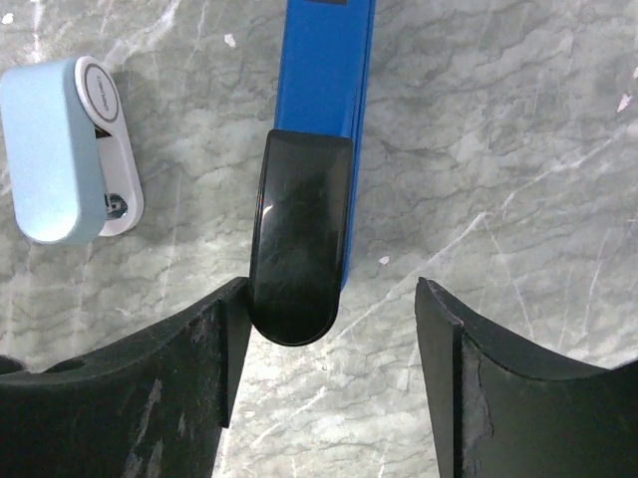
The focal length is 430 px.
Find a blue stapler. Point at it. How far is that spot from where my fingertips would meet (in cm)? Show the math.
Where the fingertips would meet: at (333, 291), depth ≈ 14.9 cm
Blue stapler: at (77, 193), depth ≈ 13.9 cm
Ahead = object depth - fingertip depth = 13.9 - 14.9 = -1.0 cm
Right of the fingertips ≈ -8.3 cm
Down from the fingertips ≈ -3.3 cm
Straight-line distance = sqrt(ahead^2 + right^2 + down^2) = sqrt((-1.0)^2 + (-8.3)^2 + (-3.3)^2) = 9.0 cm
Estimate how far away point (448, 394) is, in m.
0.10
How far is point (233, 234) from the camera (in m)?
0.18
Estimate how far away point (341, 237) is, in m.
0.13
